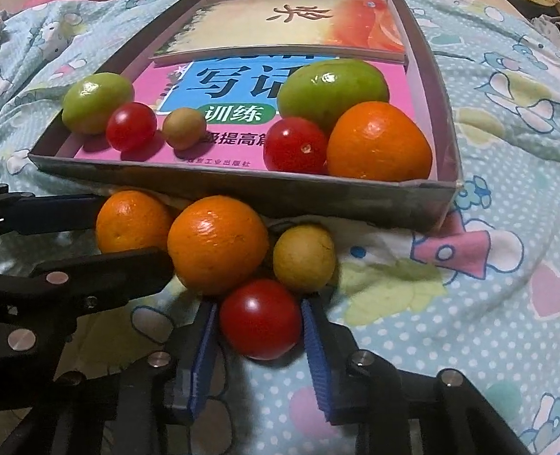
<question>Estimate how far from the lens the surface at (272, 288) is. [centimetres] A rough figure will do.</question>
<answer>11</answer>
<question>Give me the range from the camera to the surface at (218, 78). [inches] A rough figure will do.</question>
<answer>7</answer>
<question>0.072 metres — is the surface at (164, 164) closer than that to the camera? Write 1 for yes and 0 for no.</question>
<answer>0</answer>
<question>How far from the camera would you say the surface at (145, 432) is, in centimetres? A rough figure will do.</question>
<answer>5</answer>
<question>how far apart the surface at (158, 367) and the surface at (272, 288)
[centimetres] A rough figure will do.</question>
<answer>5</answer>
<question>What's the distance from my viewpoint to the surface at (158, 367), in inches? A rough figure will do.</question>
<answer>3</answer>
